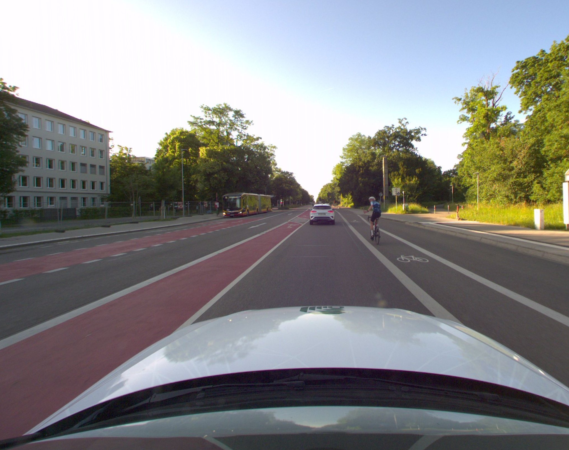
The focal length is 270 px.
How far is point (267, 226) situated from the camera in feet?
63.9

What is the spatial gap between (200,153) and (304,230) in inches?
1795

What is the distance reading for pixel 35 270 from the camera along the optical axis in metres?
8.10

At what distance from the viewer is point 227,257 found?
26.0 ft

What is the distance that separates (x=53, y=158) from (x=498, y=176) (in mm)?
66427

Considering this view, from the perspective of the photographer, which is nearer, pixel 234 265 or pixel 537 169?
pixel 234 265

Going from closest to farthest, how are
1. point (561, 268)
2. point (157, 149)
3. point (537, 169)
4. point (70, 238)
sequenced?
point (561, 268)
point (70, 238)
point (537, 169)
point (157, 149)

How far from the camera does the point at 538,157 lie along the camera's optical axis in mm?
23754

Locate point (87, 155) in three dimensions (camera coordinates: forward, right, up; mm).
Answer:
(56722, -37442, 13482)

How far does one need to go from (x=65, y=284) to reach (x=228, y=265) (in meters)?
3.11

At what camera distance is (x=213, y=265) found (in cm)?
714

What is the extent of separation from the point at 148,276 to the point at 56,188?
58.5 metres

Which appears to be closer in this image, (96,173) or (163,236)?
(163,236)

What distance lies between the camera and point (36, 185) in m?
49.3

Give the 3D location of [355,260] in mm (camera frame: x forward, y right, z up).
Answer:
(7059, 1914, -934)

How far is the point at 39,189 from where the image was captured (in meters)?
49.5

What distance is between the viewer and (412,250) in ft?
26.8

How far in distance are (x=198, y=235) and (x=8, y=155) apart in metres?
31.4

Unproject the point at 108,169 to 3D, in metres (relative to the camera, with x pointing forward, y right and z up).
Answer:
(60.83, -36.16, 11.71)

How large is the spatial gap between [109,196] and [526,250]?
62.9m

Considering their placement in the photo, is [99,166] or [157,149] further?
[157,149]

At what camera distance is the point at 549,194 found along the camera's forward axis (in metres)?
18.6

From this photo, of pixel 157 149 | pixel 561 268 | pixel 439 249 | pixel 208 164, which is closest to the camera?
pixel 561 268
